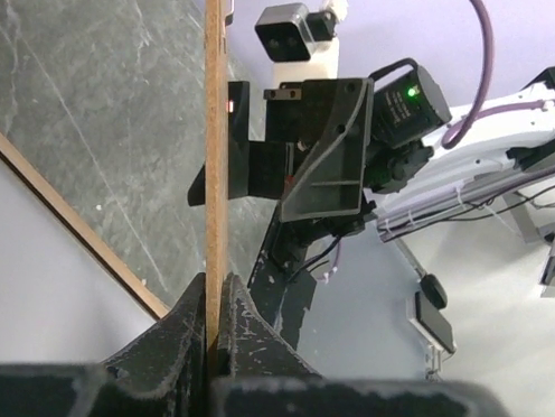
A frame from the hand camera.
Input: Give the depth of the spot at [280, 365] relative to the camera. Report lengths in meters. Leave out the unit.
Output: 0.079
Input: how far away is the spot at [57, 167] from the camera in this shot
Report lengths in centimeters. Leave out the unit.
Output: 49.1
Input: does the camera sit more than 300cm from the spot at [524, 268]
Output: no
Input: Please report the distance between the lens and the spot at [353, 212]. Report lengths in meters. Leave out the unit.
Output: 0.379
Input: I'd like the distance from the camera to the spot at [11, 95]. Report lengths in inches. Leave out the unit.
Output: 18.8
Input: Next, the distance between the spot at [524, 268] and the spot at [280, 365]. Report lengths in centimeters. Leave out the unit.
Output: 148.0
